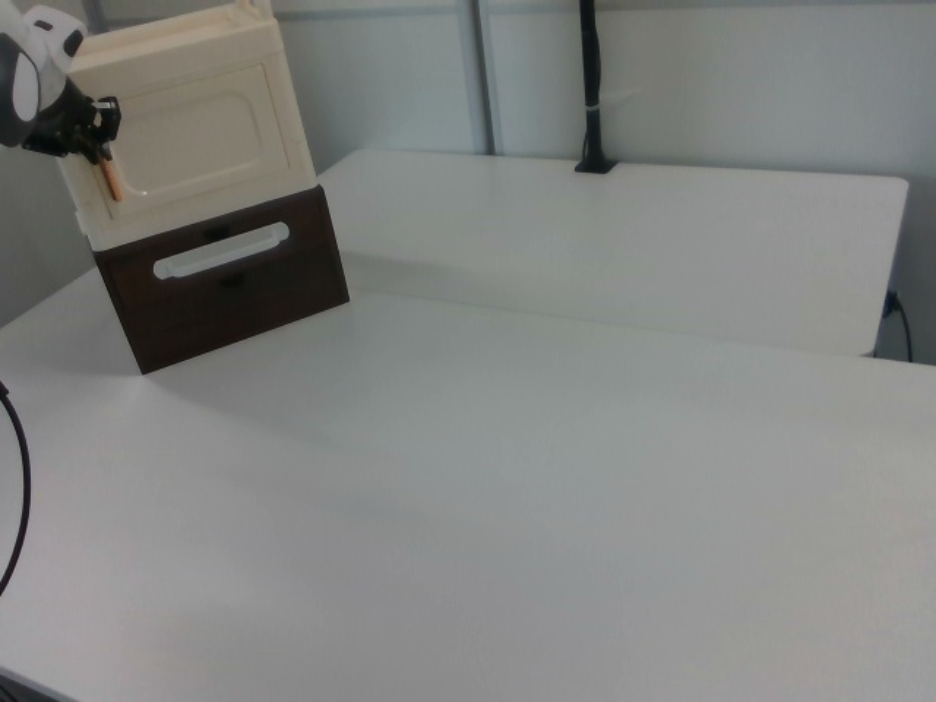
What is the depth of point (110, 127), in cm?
114.8
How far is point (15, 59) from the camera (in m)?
0.903
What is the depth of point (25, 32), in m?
0.951
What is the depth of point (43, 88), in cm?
100.3
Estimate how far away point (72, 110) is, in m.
1.069
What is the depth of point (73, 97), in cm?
106.7
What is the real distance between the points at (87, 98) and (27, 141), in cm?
9.7
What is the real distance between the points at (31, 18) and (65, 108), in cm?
10.4
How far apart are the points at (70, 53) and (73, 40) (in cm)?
1.5
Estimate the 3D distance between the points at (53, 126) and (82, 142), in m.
0.111
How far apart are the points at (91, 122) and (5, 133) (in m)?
0.232
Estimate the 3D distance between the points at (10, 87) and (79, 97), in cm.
19.5
